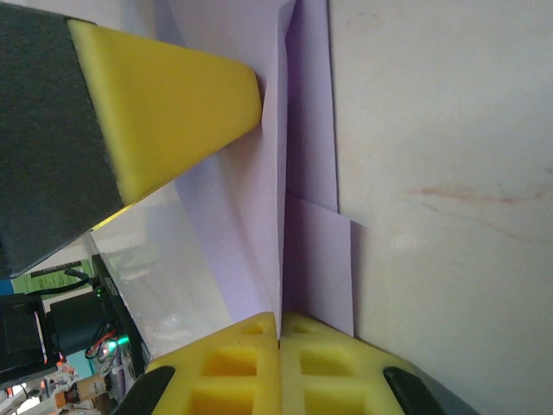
point x=139, y=269 vs point x=203, y=128 nearer: Point x=203, y=128.
depth of point x=314, y=297: 84 mm.
point x=182, y=99 distance to camera: 70 mm.
sensor-to-point x=19, y=118 distance: 62 mm.
